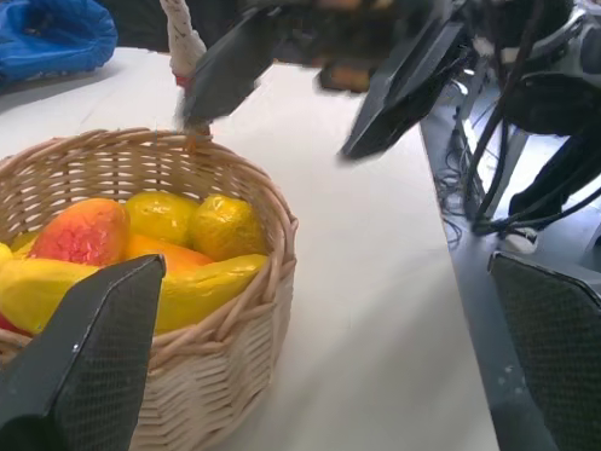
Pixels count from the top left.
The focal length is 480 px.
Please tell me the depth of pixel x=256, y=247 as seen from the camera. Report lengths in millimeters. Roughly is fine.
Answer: 276 millimeters.
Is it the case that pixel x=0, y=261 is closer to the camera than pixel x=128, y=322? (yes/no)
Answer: No.
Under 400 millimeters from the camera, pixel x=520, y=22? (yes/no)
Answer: Yes.
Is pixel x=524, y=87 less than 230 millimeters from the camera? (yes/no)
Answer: No.
